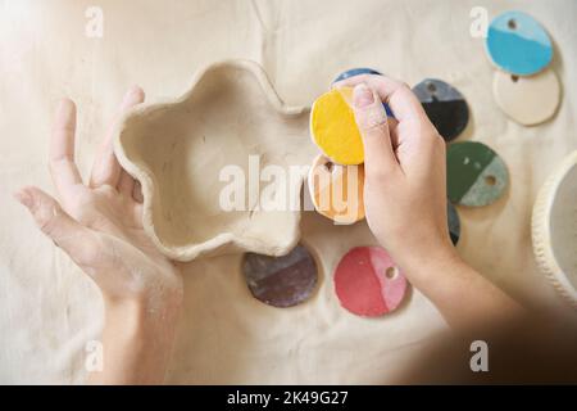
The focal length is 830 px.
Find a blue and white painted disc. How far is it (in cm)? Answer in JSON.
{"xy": [518, 44], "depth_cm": 72.0}
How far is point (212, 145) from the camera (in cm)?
68.4
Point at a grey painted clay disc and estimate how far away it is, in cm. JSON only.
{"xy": [281, 276], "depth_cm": 67.6}
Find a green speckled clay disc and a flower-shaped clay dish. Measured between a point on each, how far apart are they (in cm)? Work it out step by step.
Green speckled clay disc: pixel (475, 174), depth ≈ 69.6 cm
Flower-shaped clay dish: pixel (204, 156), depth ≈ 68.3 cm
Offset in the image plane ≈ 22.5 cm
Depth offset = 69.6 - 68.3 = 1.3 cm
Distance = sqrt(offset in the image plane^2 + depth offset^2) = sqrt(22.5^2 + 1.3^2) = 22.5 cm
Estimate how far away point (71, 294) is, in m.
0.678
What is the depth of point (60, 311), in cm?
67.6
